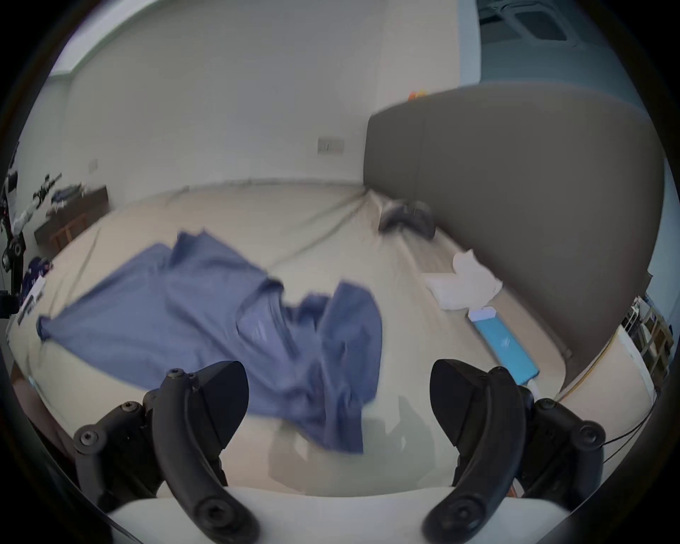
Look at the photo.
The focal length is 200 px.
Determine the distance from the surface at (x=349, y=126) to the surface at (x=286, y=145). I need it in meters. Roughly is fine. about 0.44 m
Determine the distance from the surface at (x=311, y=403) to the surface at (x=188, y=204). I need it in meters. Roughly is fine. about 1.06 m
Determine the distance from the surface at (x=320, y=404) to the surface at (x=344, y=249). I need it in meters. Roughly is fine. about 0.34 m
Depth of the surface at (x=286, y=145) from the viewer? I need it in meters. Roughly is fine. about 1.12 m
Which has the larger depth value, the surface at (x=349, y=126) or the surface at (x=320, y=404)? the surface at (x=349, y=126)
How far back from the lens is the surface at (x=188, y=204)? I need it in meters. Roughly is fine. about 0.79 m
